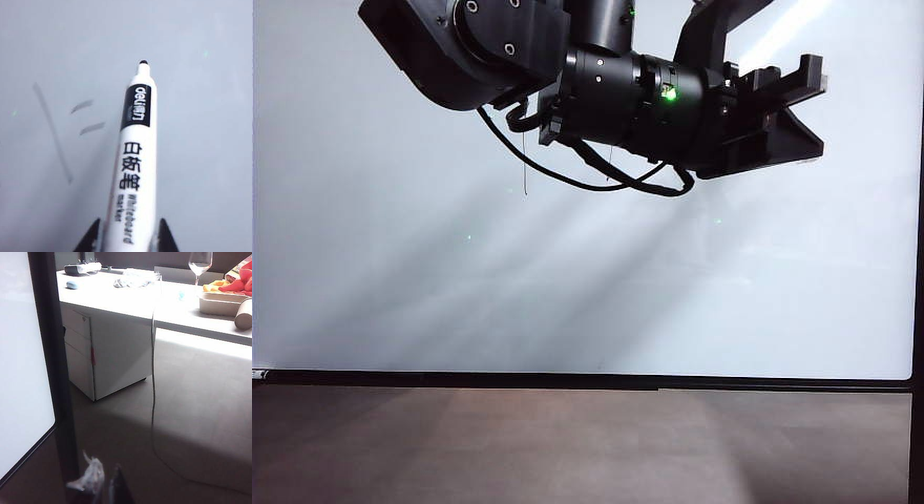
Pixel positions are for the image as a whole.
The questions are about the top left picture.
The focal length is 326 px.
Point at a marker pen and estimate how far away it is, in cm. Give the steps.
Location: (132, 172)
Edge pixels: (117, 165), (156, 171)
Size in pixels = sqrt((156 - 117)^2 + (171 - 165)^2) = 39 px
Actual size ≈ 1.3 cm
Distance from the camera = focal length * actual size / size in pixels = 326 * 1.3 / 39 = 10.9 cm
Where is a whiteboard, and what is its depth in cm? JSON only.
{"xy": [230, 13], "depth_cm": 29.1}
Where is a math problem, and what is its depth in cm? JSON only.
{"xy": [53, 132], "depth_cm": 36.0}
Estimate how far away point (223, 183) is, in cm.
36.7
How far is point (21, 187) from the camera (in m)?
0.397
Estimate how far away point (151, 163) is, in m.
0.113
